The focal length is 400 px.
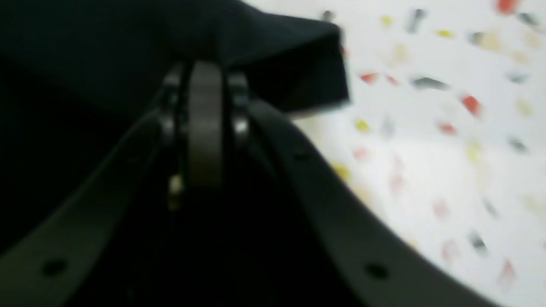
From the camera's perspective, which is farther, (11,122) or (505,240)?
(505,240)

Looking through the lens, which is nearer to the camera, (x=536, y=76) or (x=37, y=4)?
(x=37, y=4)

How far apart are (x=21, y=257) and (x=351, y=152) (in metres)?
0.178

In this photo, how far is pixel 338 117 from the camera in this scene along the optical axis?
21.5 centimetres

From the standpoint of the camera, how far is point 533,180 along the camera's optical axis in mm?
235

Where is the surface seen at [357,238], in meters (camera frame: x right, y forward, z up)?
(0.013, 0.068, -0.013)

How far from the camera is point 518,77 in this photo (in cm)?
23.2

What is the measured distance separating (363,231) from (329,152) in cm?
14.7

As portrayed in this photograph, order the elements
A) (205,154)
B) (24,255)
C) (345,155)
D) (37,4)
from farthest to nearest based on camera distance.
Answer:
(345,155) > (37,4) > (205,154) > (24,255)

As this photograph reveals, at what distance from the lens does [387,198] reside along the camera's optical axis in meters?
0.220

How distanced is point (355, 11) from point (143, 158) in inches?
6.71

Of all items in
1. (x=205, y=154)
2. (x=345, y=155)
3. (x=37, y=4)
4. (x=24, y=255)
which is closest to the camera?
(x=24, y=255)

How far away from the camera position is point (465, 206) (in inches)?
8.98

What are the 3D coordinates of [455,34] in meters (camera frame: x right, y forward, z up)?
(0.095, 0.226, 0.064)

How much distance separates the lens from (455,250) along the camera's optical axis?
0.227 meters

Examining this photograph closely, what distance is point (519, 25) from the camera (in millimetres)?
232

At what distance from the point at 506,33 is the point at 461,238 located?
111mm

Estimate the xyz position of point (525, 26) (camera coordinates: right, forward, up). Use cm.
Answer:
(13.3, 23.3, 6.9)

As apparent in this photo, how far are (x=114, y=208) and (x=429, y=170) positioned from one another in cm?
19.0

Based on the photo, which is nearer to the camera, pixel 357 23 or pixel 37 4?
pixel 37 4

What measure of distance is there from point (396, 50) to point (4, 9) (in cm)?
19.3

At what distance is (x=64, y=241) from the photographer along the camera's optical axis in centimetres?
6.0

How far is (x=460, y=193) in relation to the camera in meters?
0.227
